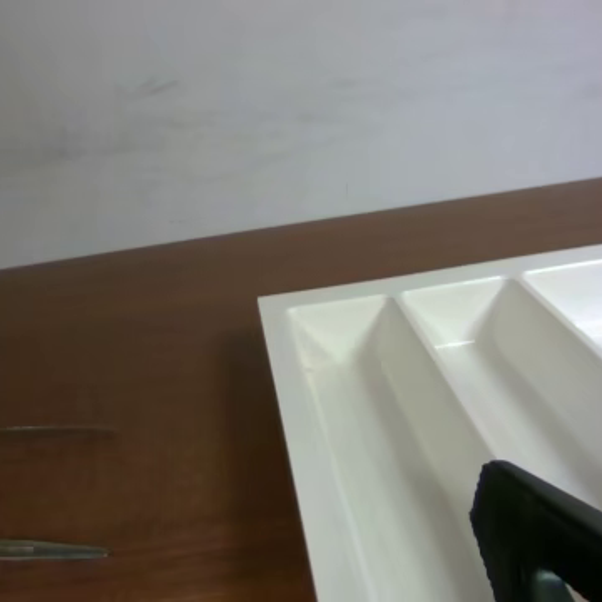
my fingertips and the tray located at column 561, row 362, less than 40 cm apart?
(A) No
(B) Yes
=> B
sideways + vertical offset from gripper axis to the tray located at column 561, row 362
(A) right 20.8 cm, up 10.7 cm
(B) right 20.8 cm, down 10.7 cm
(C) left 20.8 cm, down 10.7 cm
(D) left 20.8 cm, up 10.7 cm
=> B
